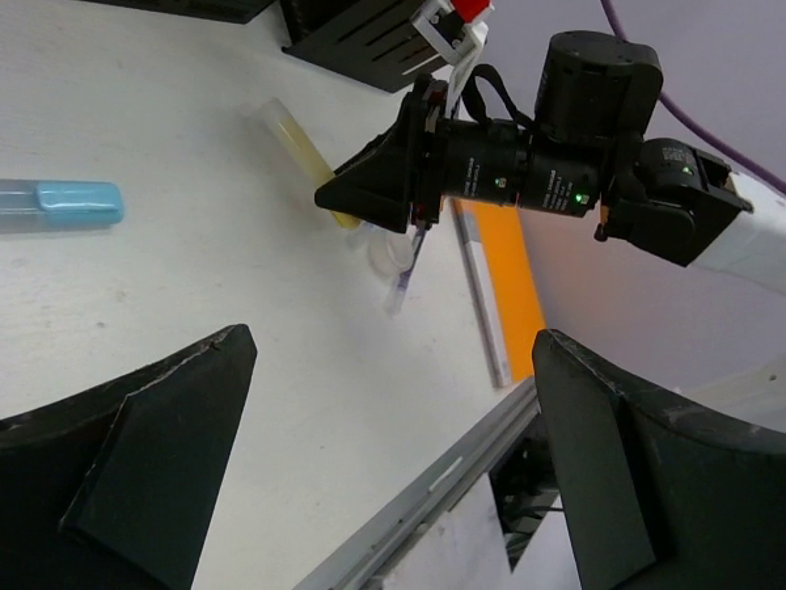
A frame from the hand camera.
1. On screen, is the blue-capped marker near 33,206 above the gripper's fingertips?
Yes.
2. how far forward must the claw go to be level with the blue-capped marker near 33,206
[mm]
99 millimetres forward.
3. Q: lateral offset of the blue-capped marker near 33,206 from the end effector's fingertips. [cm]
Should be 17.6 centimetres to the left.
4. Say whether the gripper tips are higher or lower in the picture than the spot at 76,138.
The gripper tips are lower in the picture.
